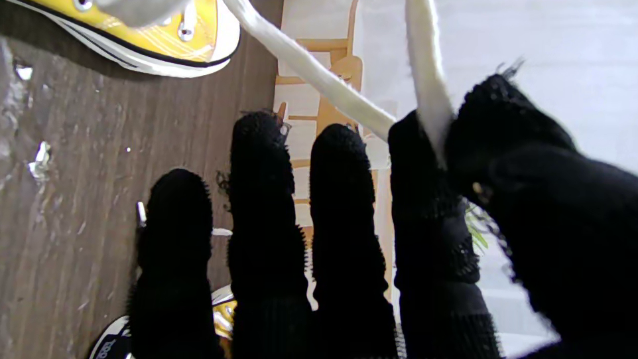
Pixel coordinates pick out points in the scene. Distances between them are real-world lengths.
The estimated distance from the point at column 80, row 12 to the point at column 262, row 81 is 360 mm.
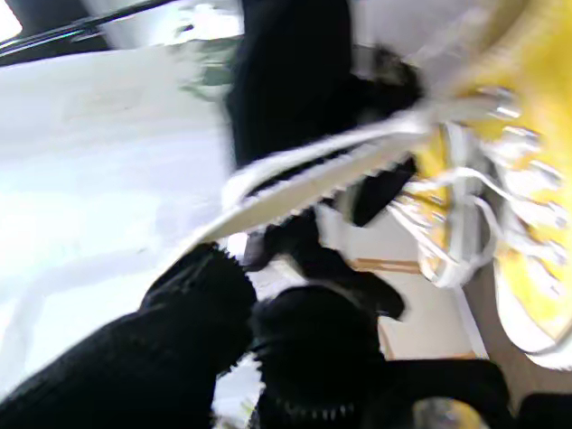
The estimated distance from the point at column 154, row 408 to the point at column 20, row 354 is 612 mm.
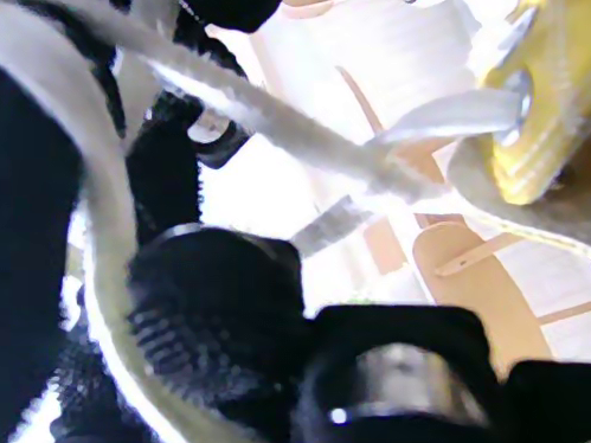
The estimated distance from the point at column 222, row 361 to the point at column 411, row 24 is 473 mm.
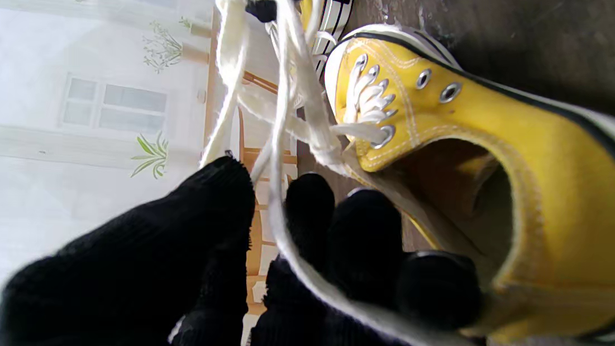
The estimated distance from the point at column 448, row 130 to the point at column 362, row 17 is 254 mm.
